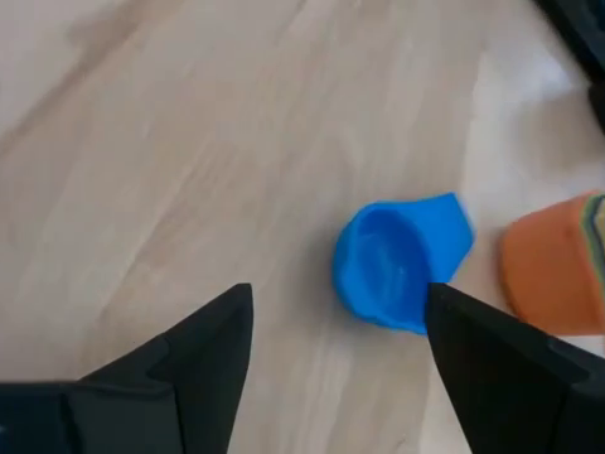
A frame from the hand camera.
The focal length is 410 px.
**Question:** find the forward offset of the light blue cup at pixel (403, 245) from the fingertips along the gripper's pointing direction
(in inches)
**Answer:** 3.0 in

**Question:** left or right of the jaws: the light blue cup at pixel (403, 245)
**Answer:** right

